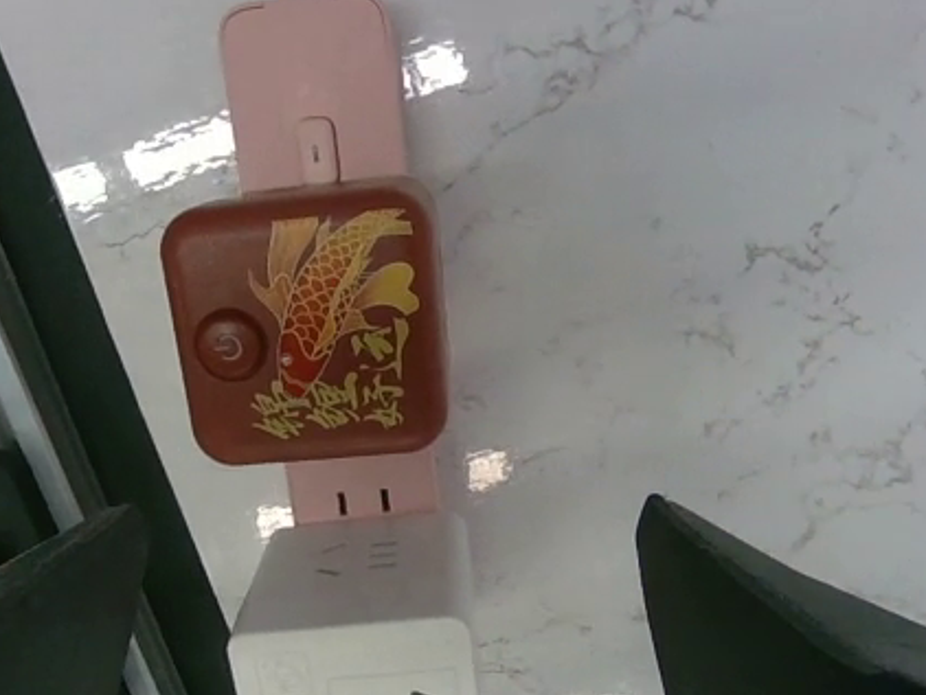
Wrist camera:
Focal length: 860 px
Tell me the along-axis distance from the gripper's tips to the socket at (352,636). (Unit: cm)
0.9 cm
Give the horizontal offset in the image from the fingertips to the socket at (352,636). (Unit: cm)
left: 0.8 cm
